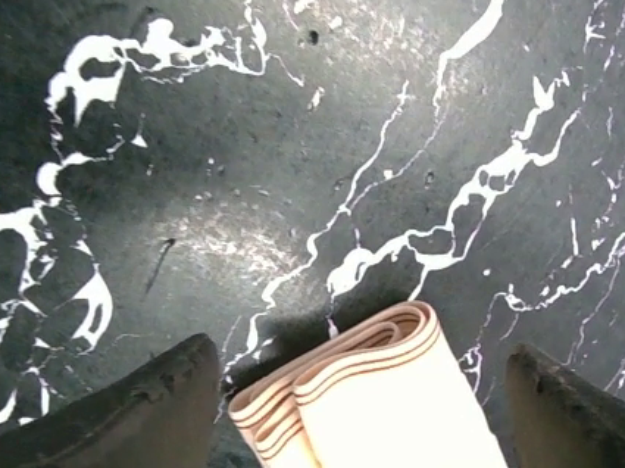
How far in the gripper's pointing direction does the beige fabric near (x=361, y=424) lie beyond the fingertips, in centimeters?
2.5 cm.

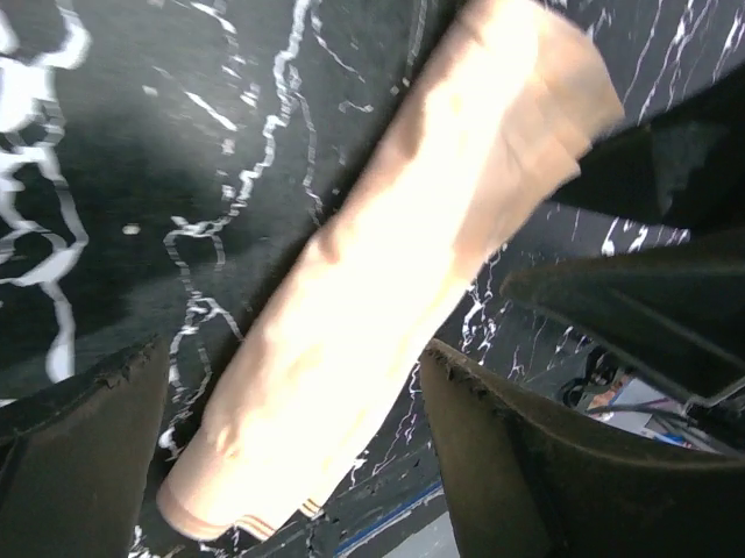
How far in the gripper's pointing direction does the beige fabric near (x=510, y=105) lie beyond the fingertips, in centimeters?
8.6 cm.

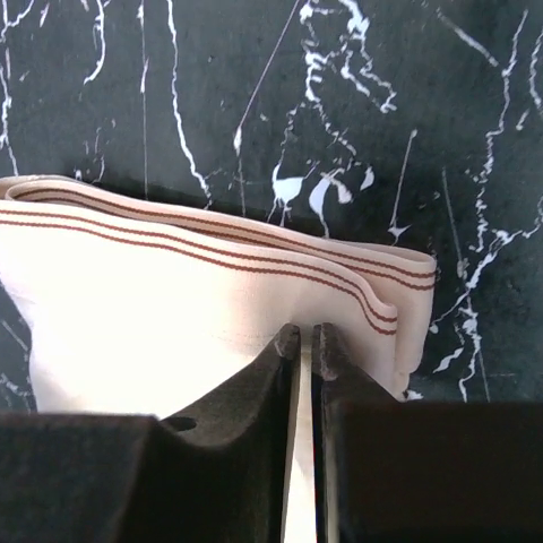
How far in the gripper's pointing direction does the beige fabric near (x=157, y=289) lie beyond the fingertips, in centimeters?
2.1 cm.

